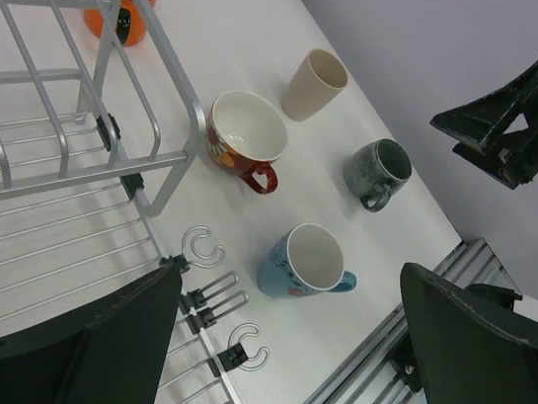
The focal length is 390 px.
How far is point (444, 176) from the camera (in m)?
0.83
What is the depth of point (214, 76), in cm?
61.7
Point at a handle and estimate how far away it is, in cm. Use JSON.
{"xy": [265, 169], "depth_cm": 50.4}
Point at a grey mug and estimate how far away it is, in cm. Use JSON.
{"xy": [378, 169], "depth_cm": 60.9}
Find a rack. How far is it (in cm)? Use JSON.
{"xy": [54, 218], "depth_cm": 41.6}
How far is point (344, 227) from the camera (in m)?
0.63
